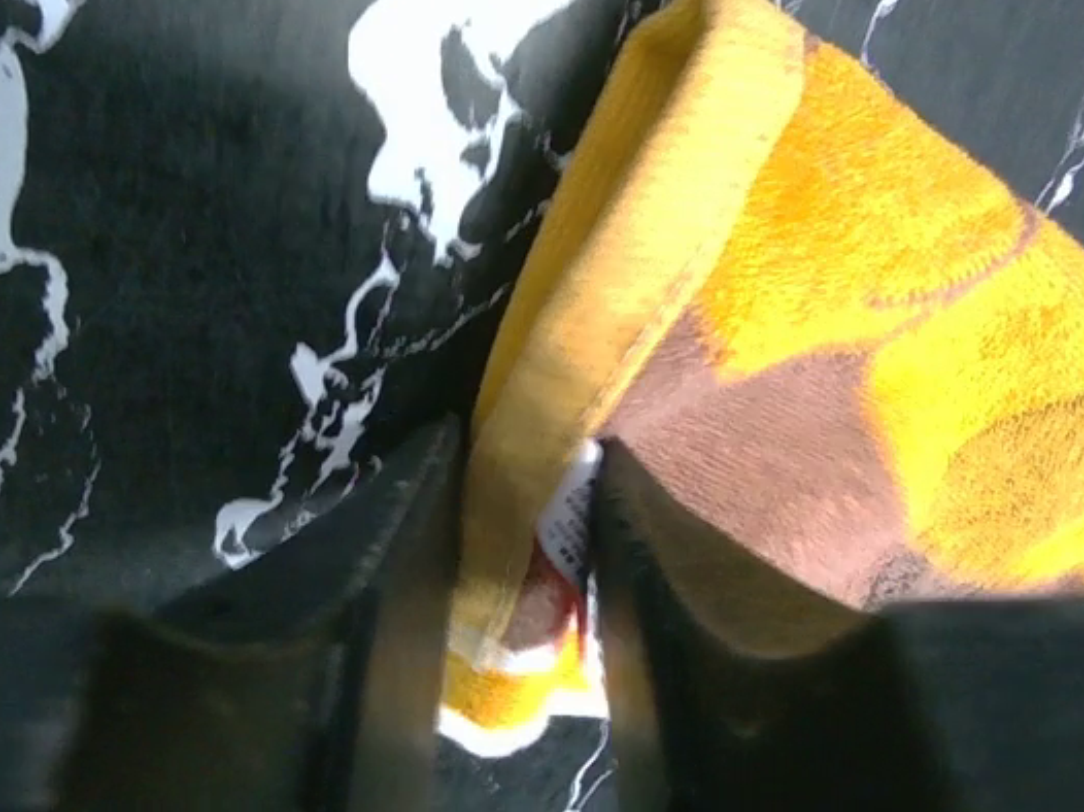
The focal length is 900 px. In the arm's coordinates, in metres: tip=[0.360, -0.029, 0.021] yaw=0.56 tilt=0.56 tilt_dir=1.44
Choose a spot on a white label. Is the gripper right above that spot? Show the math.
White label: at (569, 516)
Going straight down, the gripper lands at: (517, 442)
Error right in the picture ≈ 0.000 m
Error up in the picture ≈ 0.000 m
Picture right, in the arm's axes = (cos(yaw), sin(yaw)) = (cos(0.56), sin(0.56)) = (0.847, 0.531)
Picture up, in the arm's axes = (-sin(yaw), cos(yaw)) = (-0.531, 0.847)
Move = error right × picture right + error up × picture up = 0.000 × (0.847, 0.531) + 0.000 × (-0.531, 0.847) = (0.000, 0.000) m
Target = tip + move = (0.360, -0.029) + (0.000, 0.000) = (0.360, -0.029) m
Distance to move = √(0.000² + 0.000²) = 0.000 m
Lined up (within 0.02 m)? 0.000 < 0.02, so yes
